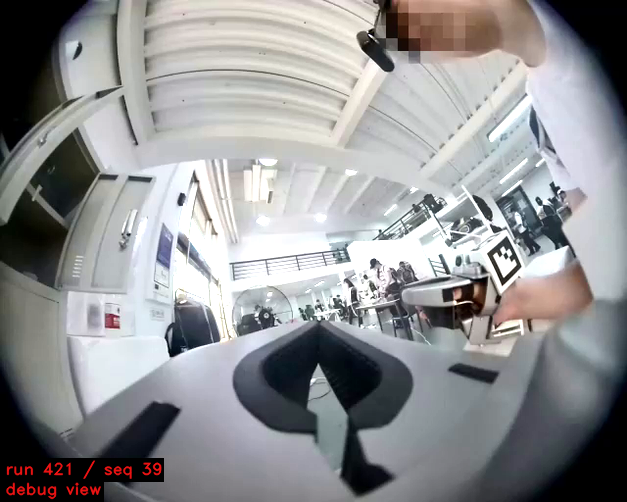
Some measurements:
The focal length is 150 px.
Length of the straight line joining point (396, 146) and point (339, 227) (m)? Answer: About 6.04 meters
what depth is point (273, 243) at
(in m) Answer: About 6.71 meters
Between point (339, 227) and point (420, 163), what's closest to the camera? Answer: Point (420, 163)
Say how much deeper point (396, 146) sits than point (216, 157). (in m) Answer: About 0.67 meters
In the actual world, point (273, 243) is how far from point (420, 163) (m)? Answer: About 6.10 meters
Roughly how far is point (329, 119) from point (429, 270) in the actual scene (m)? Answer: About 5.02 meters
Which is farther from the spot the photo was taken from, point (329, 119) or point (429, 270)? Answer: Point (429, 270)
